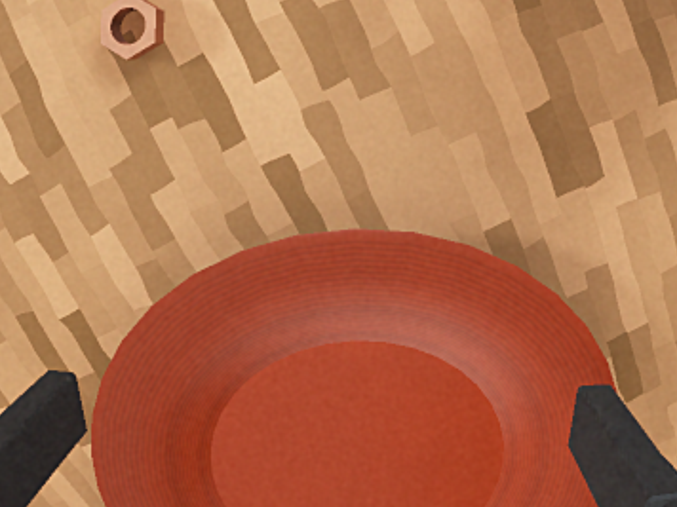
Prompt: quick q: the plate at <348, 437> under 10 cm from the cam?
Response: no

Prompt: quick q: the surface at <333, 293> under 30 cm from the cam?
Response: yes

Prompt: quick q: the nut at <115, 27> under 21 cm from the cam?
Response: yes

Prompt: quick q: the surface at <381, 418> under 30 cm from the cam?
Response: yes

Prompt: quick q: the surface at <560, 359> under 13 cm from the cam?
Response: no

Prompt: quick q: the surface at <558, 468> under 10 cm from the cam?
Response: no

Prompt: Checking: how far is the surface at <265, 198> from my camera right now, in cm?
Response: ~17.2 cm

